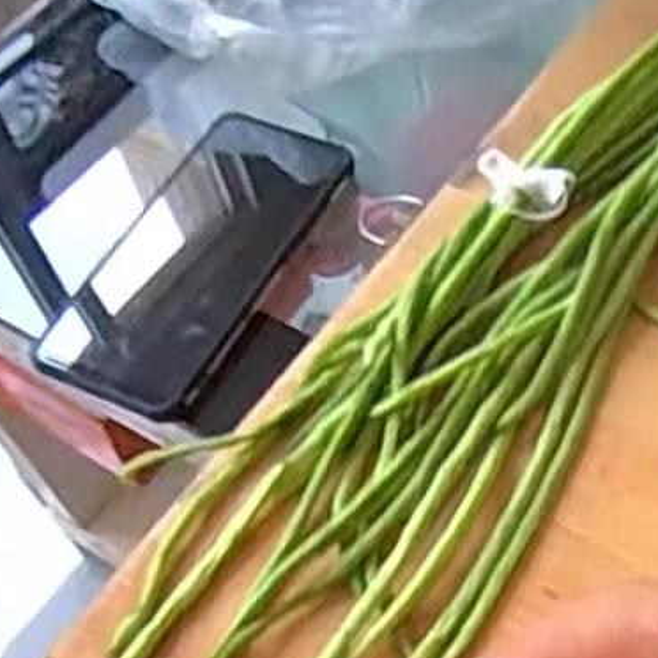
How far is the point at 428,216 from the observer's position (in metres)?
0.540

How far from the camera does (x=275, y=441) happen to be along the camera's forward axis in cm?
47.2

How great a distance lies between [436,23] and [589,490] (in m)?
0.294

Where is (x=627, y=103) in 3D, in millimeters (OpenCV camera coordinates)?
(140, -106, 529)

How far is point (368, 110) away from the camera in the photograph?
842 millimetres

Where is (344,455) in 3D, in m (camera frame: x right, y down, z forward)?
(0.006, 0.050, 0.461)

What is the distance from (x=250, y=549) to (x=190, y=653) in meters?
0.044

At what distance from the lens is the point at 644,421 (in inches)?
17.93

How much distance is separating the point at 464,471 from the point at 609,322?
9.1 centimetres

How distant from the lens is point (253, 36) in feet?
2.016

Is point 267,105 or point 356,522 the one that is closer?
point 356,522

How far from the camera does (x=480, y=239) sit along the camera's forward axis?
0.490 metres

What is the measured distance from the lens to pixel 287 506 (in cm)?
45.4

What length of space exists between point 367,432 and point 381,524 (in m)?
0.042

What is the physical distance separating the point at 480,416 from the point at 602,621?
219mm

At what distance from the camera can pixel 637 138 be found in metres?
0.530

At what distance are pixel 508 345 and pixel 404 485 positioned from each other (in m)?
0.074

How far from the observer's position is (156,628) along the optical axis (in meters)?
0.438

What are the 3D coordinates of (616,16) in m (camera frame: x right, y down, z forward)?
(0.155, -0.168, 0.609)
